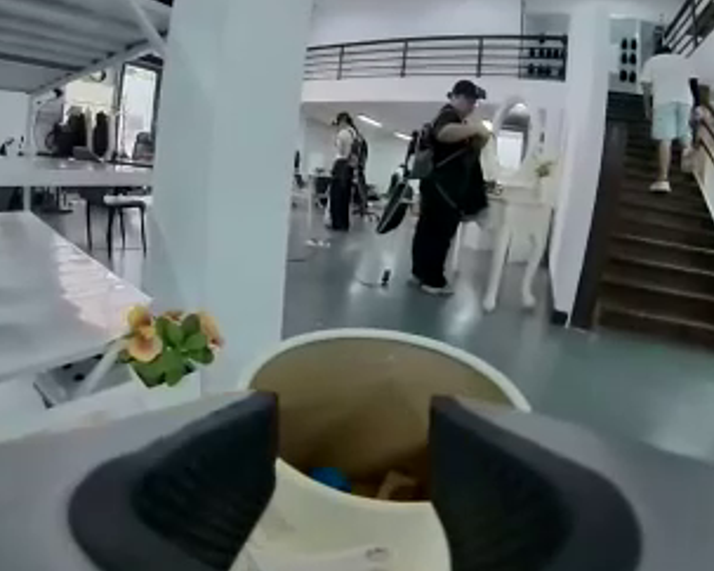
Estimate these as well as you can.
I need to know which is nearer the camera, the surface at column 446, row 161 or the surface at column 493, row 64. The surface at column 446, row 161
Compute the depth of the surface at column 507, row 60 in camera coordinates. A rough figure will do. Write numbers in words. Four hundred sixty-two centimetres
How far does the surface at column 604, row 93 lie from the point of view of this shot? A rough figure will do. Write numbers in words. One hundred seventy-three centimetres
Taking 300 centimetres as the threshold, is the surface at column 536, row 5 beyond it from the camera? Yes
How far back from the lens is the surface at column 392, row 88? A rough figure will do. Write numbers in words. Five hundred thirty-eight centimetres
